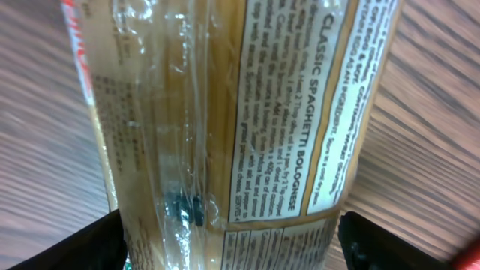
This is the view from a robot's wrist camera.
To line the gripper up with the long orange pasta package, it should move 0.1 cm to the left and 5.8 cm up.
